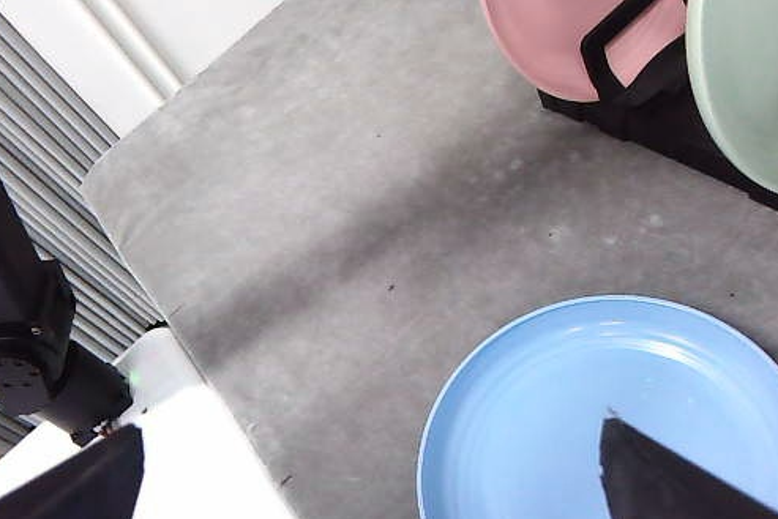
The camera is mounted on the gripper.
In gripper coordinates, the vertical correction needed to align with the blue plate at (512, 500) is 7 in down.
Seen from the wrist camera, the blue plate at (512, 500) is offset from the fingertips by 3 in to the right.
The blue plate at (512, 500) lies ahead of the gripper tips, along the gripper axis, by 8 in.
